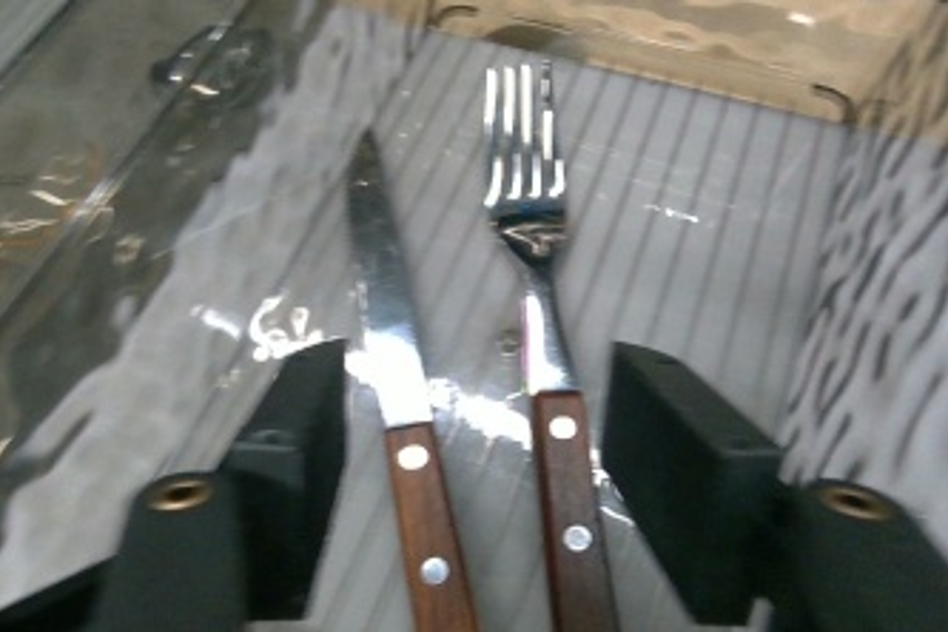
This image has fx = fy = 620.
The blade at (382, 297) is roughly 0.014 m across.
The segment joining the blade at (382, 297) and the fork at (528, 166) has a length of 0.068 m.
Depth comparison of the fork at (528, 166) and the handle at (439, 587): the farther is the fork.
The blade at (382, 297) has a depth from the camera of 0.183 m.
